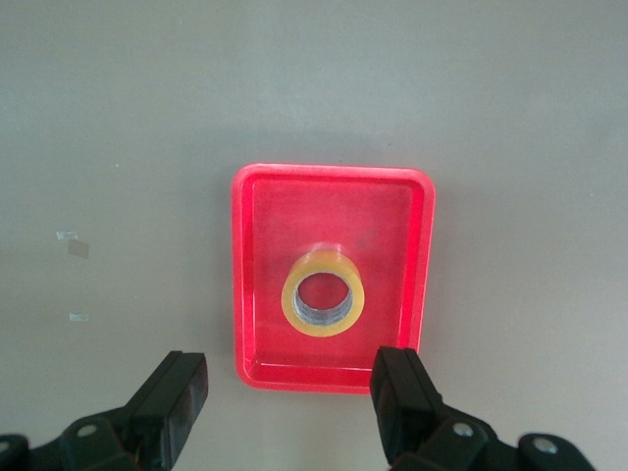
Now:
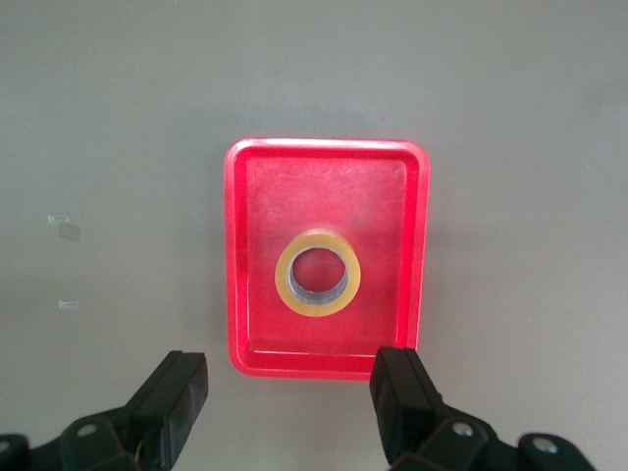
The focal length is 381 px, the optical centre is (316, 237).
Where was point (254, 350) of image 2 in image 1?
[261, 364]
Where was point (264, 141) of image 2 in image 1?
[271, 166]
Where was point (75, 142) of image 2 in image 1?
[82, 162]
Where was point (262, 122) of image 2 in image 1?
[269, 145]
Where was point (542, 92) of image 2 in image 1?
[550, 120]
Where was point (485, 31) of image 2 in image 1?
[495, 57]
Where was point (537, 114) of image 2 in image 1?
[544, 141]
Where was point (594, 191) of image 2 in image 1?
[596, 218]
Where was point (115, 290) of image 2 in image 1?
[124, 305]
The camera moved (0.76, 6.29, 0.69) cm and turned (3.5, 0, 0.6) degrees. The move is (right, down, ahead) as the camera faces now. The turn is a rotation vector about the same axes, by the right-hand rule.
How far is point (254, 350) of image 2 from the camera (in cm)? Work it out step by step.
In image 1: (261, 364)
Lens distortion: small
Without the rotation = (261, 364) rotated by (-3.5, 0, -0.6) degrees = (261, 391)
Shift in y = 391 - 350 = 41 px
Pixels from centre = 391 - 237 = 154 px
Depth = (focal length * move down - pixels from centre * move ahead) / shift = (381 * 6.29 - 154 * 0.69) / 41 = (2396.49 - 106.26) / 41 = 2290.23 / 41 = 55.9 cm
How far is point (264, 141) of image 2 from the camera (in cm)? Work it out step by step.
In image 1: (271, 166)
Lens distortion: small
Without the rotation = (271, 166) rotated by (-3.5, 0, -0.6) degrees = (271, 190)
Shift in y = 190 - 141 = 49 px
Pixels from centre = 190 - 237 = -47 px
Depth = (focal length * move down - pixels from centre * move ahead) / shift = (381 * 6.29 - (-47) * 0.69) / 49 = (2396.49 - (-32.43)) / 49 = 2428.92 / 49 = 49.6 cm
